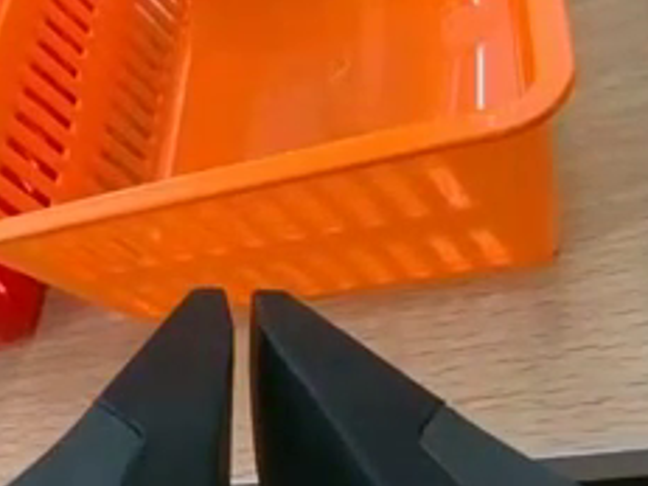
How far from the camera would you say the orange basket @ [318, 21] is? approximately 23.5 centimetres
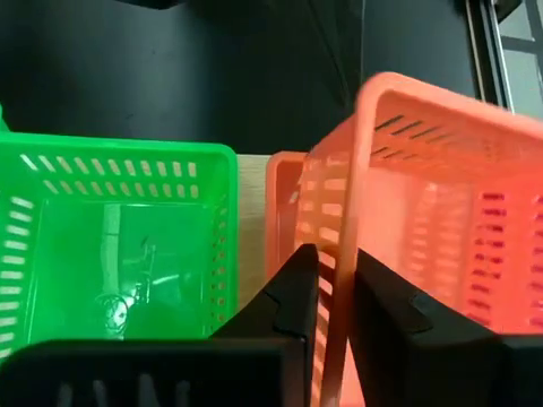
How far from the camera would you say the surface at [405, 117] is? approximately 11.2 centimetres
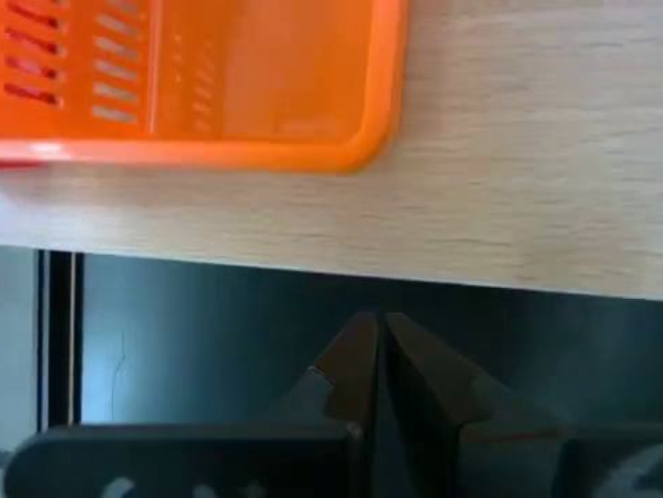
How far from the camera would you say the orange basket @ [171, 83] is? approximately 15.8 centimetres
